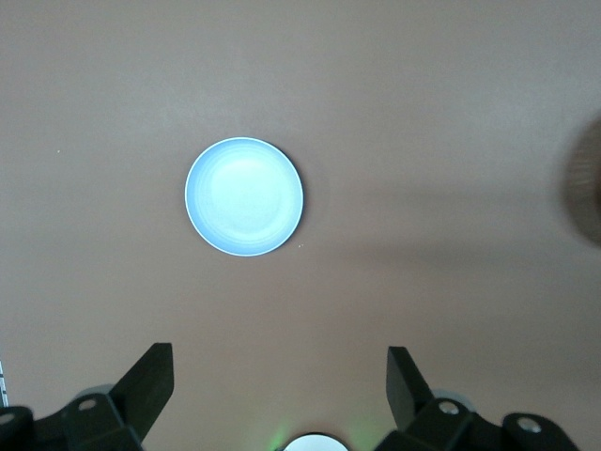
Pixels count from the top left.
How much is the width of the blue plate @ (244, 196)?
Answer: 20.1 centimetres.
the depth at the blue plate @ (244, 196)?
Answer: 62.6 centimetres.
